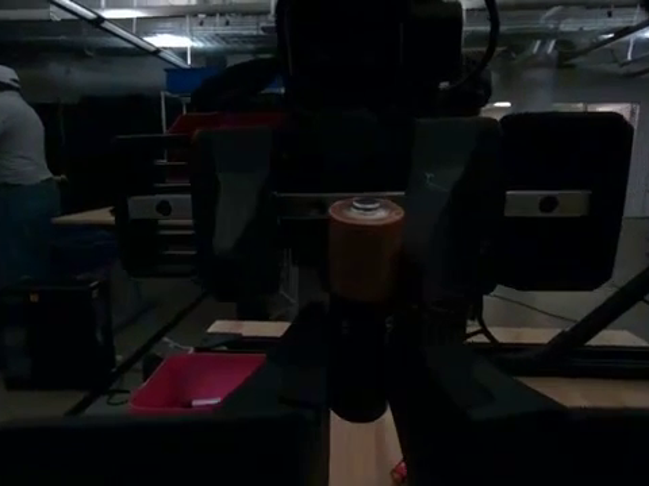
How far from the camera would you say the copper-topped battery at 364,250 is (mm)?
Approx. 89 mm.

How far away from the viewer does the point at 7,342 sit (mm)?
Approx. 2191 mm.

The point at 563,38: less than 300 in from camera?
Yes.

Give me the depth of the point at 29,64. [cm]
Approx. 418.7 cm.

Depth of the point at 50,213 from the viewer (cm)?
Approx. 255.4 cm.

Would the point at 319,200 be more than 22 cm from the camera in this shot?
No.

